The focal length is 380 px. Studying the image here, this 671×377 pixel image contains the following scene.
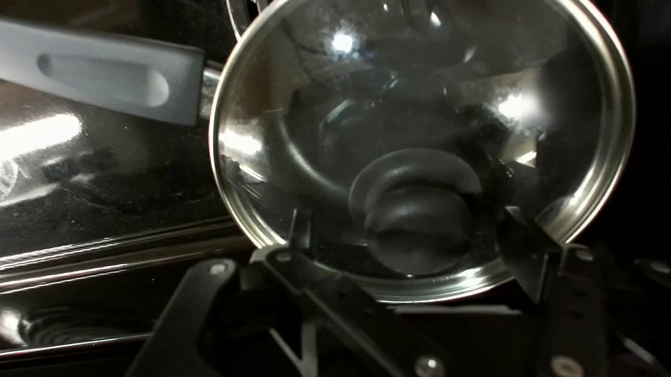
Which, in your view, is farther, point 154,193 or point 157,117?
point 154,193

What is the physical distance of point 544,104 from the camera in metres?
0.184

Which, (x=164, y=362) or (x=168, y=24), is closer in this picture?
(x=164, y=362)

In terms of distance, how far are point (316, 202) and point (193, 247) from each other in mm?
180

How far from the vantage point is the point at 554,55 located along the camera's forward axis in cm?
16.4

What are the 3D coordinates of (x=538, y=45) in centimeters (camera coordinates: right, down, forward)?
(8.5, -6.1, 16.3)

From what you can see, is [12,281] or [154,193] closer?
[154,193]

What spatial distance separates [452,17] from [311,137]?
86mm

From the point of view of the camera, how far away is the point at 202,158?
0.307m

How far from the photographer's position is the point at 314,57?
172mm

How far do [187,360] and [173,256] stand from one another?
304 millimetres

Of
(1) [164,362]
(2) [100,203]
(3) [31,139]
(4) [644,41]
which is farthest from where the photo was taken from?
(2) [100,203]

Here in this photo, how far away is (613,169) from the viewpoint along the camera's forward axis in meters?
0.179

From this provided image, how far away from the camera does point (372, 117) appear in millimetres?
193

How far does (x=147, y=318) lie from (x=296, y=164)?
1.059ft

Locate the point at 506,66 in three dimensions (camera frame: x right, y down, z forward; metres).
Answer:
(0.078, -0.057, 0.177)

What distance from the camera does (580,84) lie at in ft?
0.551

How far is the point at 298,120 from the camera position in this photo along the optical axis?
195mm

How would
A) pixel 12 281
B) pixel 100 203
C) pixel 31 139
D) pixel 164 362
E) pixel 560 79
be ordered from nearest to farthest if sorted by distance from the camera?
pixel 164 362 → pixel 560 79 → pixel 31 139 → pixel 100 203 → pixel 12 281

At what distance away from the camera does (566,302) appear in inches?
3.60

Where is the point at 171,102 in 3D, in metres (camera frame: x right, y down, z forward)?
(-0.077, -0.040, 0.179)

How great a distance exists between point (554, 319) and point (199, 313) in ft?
0.268

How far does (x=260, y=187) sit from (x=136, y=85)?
7.6 cm
